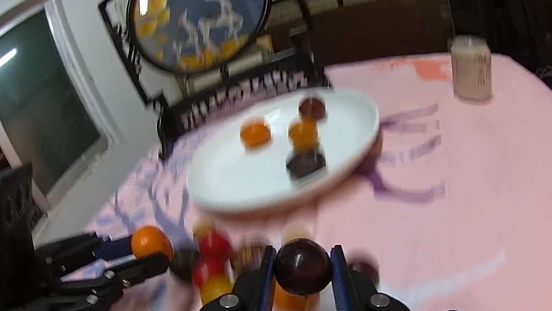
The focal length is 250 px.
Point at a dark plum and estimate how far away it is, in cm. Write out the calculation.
Position in the image: (304, 266)
Opposite edges: (295, 238), (309, 296)
Span in pixels = √((309 - 295)² + (296 - 238)²) = 60 px
Actual span ≈ 2.8 cm
Depth = focal length × actual span / span in pixels = 250 × 2.8 / 60 = 11.7 cm
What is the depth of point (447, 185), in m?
0.205
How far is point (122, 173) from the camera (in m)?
1.096
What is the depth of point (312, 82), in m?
0.484
